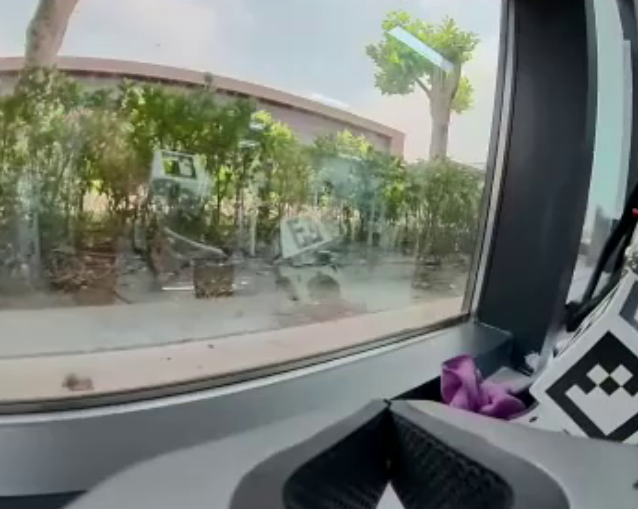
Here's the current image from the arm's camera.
farther from viewpoint the surface at column 489, row 248 vs the surface at column 275, row 358: the surface at column 489, row 248
farther from viewpoint the surface at column 262, row 192 vs the surface at column 524, row 295: the surface at column 524, row 295
farther from viewpoint the surface at column 624, row 146 vs the surface at column 579, row 165: the surface at column 624, row 146
